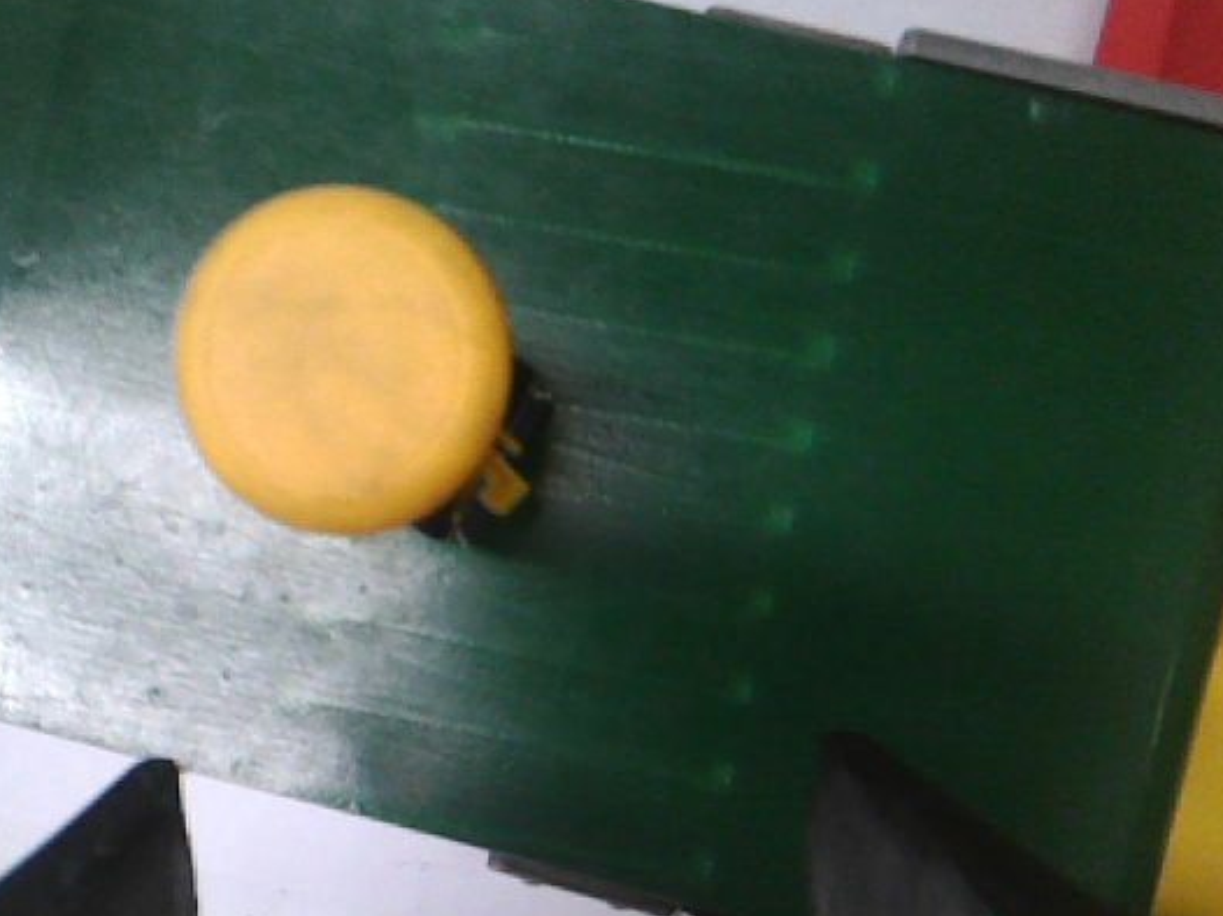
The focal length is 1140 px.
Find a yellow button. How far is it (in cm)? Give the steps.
Pixel: (342, 333)
Edge pixels: (345, 187), (345, 531)
Size in pixels = 531 - 187 = 344 px
Actual size ≈ 3.9 cm
Depth = focal length × actual size / size in pixels = 1140 × 3.9 / 344 = 12.9 cm
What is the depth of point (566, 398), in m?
0.199
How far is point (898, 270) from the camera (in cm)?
19.7
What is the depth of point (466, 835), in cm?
19.9
